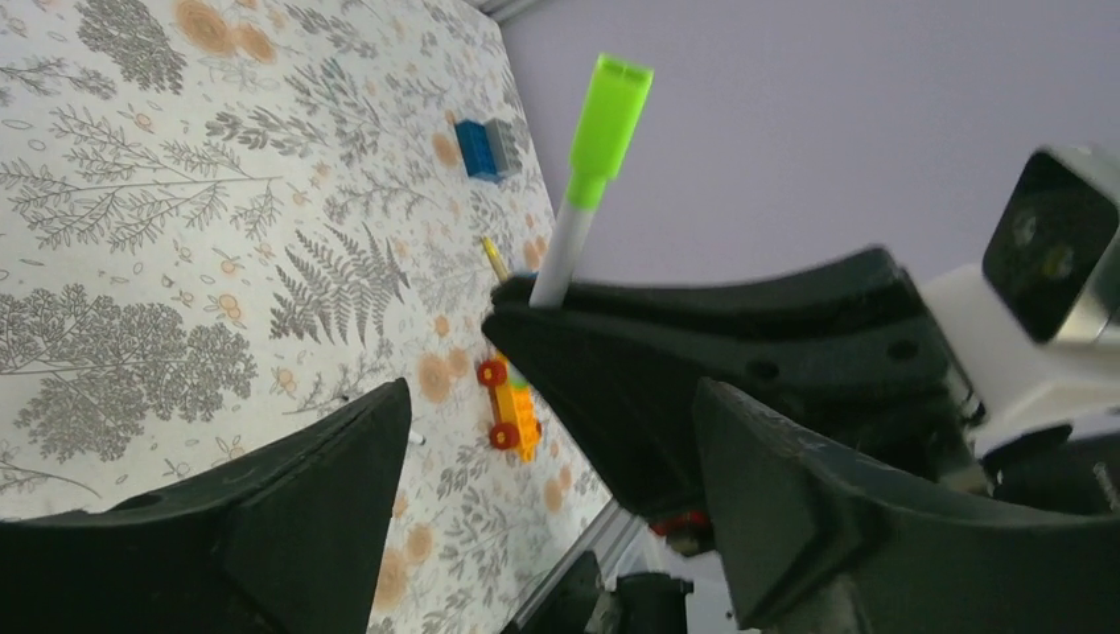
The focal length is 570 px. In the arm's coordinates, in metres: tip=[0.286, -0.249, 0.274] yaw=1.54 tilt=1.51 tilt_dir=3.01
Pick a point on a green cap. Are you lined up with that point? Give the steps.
Green cap: at (612, 105)
Spot straight below the gripper: (64, 521)
Error right in the picture ≈ -0.042 m, after correcting for the viewing angle (in raw pixels, the point is right of the landing spot)
Error up in the picture ≈ 0.043 m
Picture right, in the arm's axes = (cos(yaw), sin(yaw)) = (cos(1.54), sin(1.54)) = (0.031, 1.000)
Picture up, in the arm's axes = (-sin(yaw), cos(yaw)) = (-1.000, 0.031)
Move = error right × picture right + error up × picture up = -0.042 × (0.031, 1.000) + 0.043 × (-1.000, 0.031) = (-0.044, -0.041) m
Goal = tip + move = (0.286, -0.249) + (-0.044, -0.041) = (0.242, -0.290) m
Length of the move = √((-0.044)² + (-0.041)²) = 0.060 m
Lined up (within 0.02 m)? 0.060 ≥ 0.02, so no
